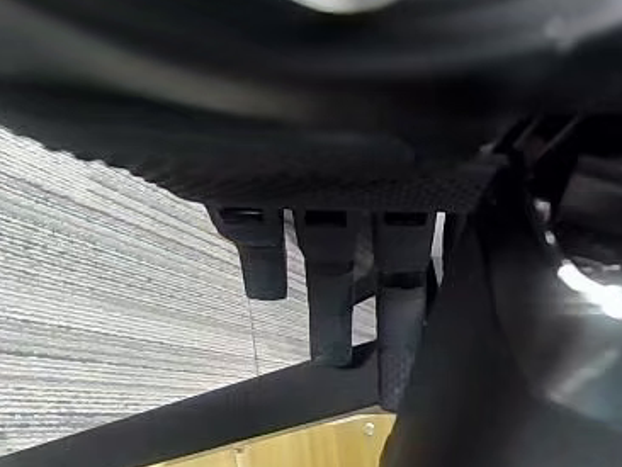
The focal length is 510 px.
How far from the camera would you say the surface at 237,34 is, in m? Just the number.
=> 0.052
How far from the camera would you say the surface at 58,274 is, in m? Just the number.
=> 0.708
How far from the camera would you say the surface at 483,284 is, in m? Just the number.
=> 0.059
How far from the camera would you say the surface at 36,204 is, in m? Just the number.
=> 0.723
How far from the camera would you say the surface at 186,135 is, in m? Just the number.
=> 0.061
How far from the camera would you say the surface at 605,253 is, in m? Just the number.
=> 0.060
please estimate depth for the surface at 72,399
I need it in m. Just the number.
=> 0.665
